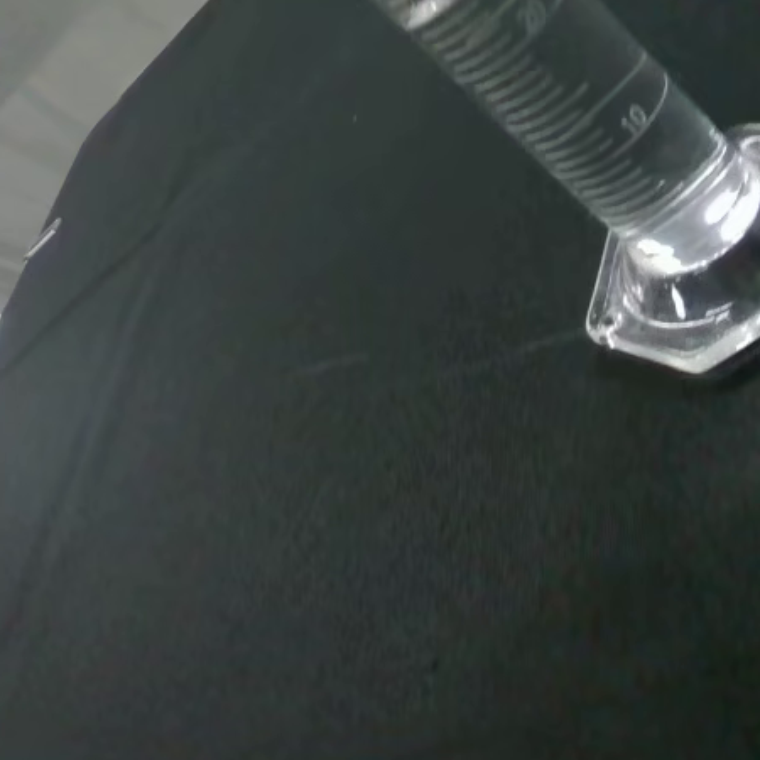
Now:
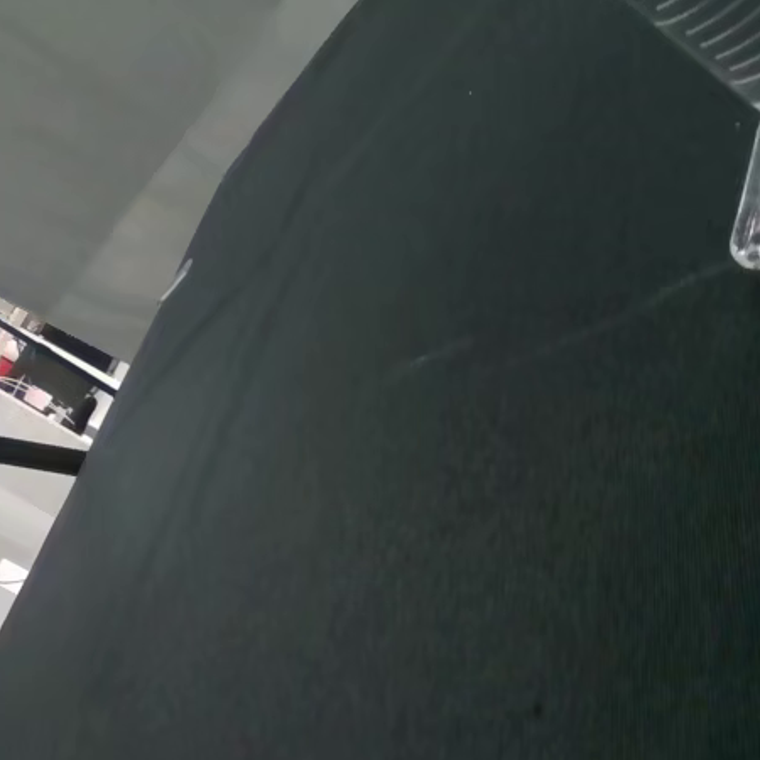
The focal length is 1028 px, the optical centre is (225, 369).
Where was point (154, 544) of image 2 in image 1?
[53, 506]
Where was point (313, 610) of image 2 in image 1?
[231, 578]
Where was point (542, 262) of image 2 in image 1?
[429, 299]
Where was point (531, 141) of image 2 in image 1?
[415, 182]
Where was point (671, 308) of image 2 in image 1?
[536, 359]
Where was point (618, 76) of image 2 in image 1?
[492, 142]
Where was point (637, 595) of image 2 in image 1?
[511, 583]
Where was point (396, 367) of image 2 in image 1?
[297, 370]
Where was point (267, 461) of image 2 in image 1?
[172, 440]
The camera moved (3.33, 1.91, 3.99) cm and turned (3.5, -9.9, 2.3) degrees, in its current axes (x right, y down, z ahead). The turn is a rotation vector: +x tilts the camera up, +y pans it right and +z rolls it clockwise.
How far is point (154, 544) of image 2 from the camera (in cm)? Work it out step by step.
Same point in image 1: (53, 506)
Lens distortion: small
Corrected for the turn = (53, 506) rotated by (-3.5, 9.9, -2.3) degrees = (238, 572)
Parallax in x = 238 - 154 = 84 px
Pixels from centre = 238 - 225 = 13 px
Depth = (focal length * move right - pixels from centre * move ahead) / parallax = (1028 * 3.33 - 13 * 3.99) / 84 = (3423.24 - 51.87) / 84 = 3371.37 / 84 = 40.1 cm
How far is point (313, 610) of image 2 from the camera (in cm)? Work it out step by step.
Same point in image 1: (231, 578)
Lens distortion: small
Corrected for the turn = (231, 578) rotated by (-3.5, 9.9, -2.3) degrees = (422, 645)
Parallax in x = 422 - 313 = 109 px
Pixels from centre = 422 - 225 = 197 px
Depth = (focal length * move right - pixels from centre * move ahead) / parallax = (1028 * 3.33 - 197 * 3.99) / 109 = (3423.24 - 786.03) / 109 = 2637.21 / 109 = 24.2 cm
